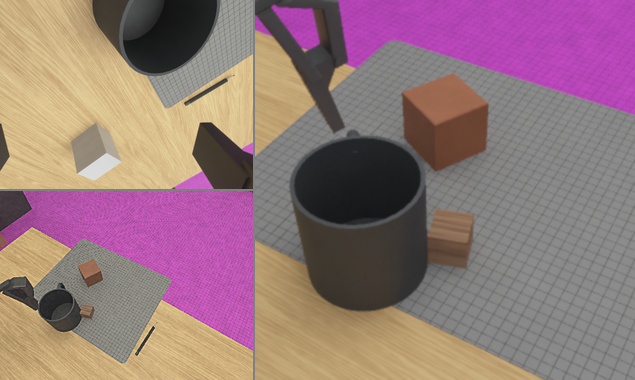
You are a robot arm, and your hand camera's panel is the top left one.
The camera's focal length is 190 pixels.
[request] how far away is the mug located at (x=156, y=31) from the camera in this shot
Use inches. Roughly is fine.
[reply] Looks like 9 inches.
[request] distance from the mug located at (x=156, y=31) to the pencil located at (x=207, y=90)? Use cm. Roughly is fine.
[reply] It comes to 19 centimetres.
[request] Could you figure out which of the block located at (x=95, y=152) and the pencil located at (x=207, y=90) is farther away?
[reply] The pencil is more distant.
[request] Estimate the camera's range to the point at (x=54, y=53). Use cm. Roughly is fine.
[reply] That's 22 centimetres.
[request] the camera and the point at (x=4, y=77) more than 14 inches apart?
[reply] Nope.
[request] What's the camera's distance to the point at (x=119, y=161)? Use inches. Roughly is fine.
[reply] The depth is 12 inches.
